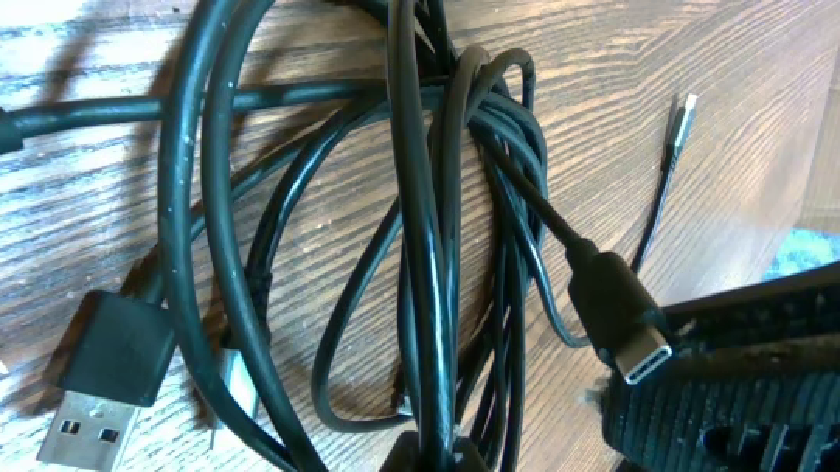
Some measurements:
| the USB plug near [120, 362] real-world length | 0.03 m. |
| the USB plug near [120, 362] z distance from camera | 0.09 m. |
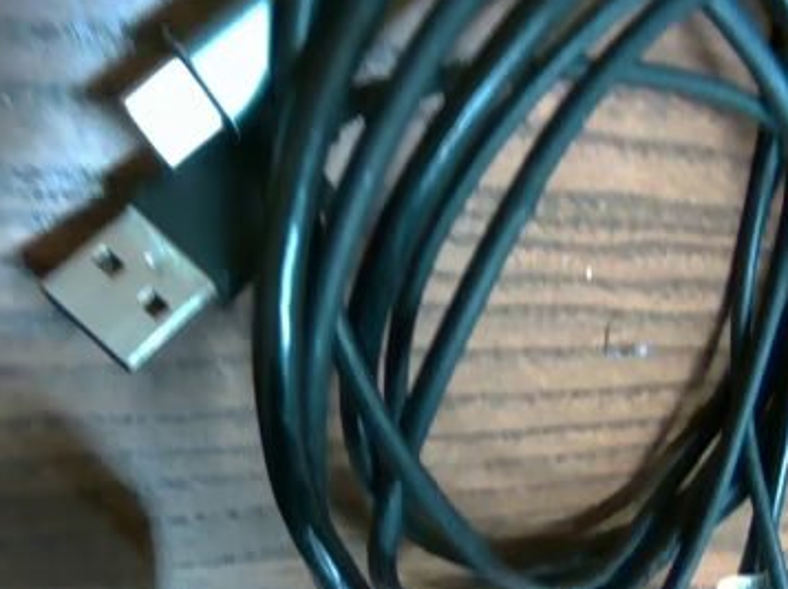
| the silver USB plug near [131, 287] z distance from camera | 0.07 m. |
